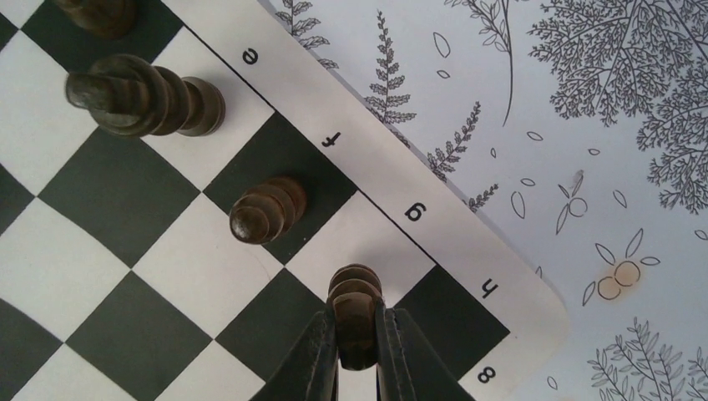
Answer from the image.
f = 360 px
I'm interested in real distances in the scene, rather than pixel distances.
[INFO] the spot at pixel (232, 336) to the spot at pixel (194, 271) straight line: 1.0 inches.
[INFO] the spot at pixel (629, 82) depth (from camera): 4.6 inches.
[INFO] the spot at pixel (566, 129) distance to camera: 4.7 inches.
